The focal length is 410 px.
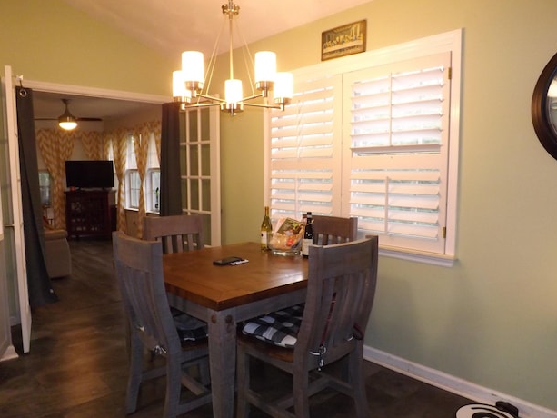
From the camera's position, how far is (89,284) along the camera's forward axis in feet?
15.4

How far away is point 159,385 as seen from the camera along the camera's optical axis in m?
2.48

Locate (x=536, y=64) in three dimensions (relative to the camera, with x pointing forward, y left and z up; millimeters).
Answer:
(2007, -1271, 709)

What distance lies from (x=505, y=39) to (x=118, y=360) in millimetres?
3064

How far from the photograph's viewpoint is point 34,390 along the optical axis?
95.2 inches

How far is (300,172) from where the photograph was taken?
3.18 meters

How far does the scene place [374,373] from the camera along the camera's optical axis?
2.64m

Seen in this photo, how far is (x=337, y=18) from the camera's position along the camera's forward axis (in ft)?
9.34

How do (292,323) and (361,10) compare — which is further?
(361,10)

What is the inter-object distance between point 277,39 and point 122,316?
9.02 ft

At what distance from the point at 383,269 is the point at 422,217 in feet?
1.52

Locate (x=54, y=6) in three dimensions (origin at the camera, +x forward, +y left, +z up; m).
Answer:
(3.52, 1.94, 1.75)

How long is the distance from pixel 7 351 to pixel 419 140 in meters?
3.09

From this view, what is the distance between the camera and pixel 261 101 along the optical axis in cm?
353

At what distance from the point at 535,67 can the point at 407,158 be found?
0.79 m

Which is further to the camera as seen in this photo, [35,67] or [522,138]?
[35,67]

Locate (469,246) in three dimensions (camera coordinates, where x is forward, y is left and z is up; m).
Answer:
(2.30, -1.08, -0.21)

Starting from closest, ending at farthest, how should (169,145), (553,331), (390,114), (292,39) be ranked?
(553,331), (390,114), (292,39), (169,145)

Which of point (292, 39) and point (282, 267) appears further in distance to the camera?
point (292, 39)

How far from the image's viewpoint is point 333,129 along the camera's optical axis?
290 cm

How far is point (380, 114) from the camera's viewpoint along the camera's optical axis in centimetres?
264

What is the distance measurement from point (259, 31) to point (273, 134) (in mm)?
850

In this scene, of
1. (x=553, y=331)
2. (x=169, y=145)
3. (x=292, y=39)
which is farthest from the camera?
(x=169, y=145)
